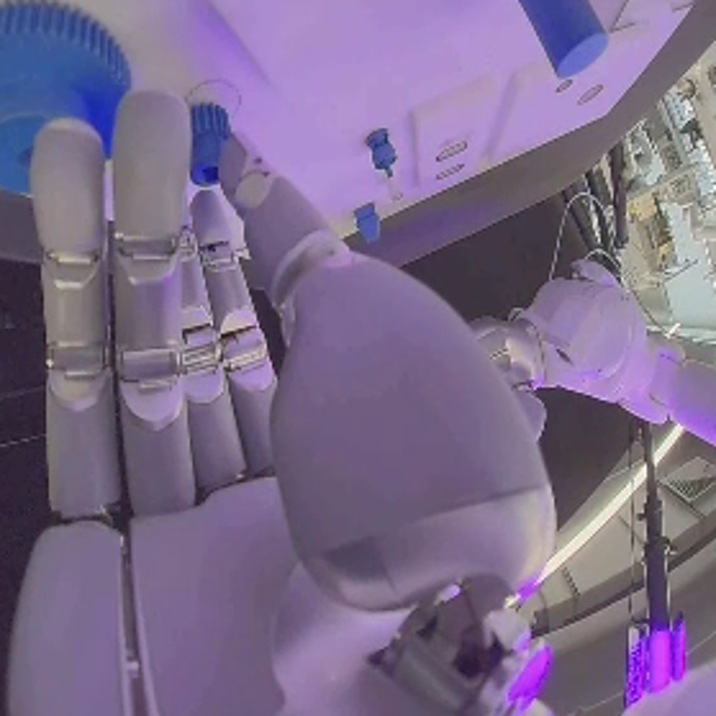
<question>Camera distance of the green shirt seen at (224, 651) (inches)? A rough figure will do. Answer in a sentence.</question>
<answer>I can't spot any green shirt.</answer>
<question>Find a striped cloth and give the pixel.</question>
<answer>I can't spot any striped cloth.</answer>
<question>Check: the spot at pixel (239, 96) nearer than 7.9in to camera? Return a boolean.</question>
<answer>True</answer>
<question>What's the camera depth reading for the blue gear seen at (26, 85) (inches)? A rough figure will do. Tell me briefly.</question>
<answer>Close to 2in.</answer>
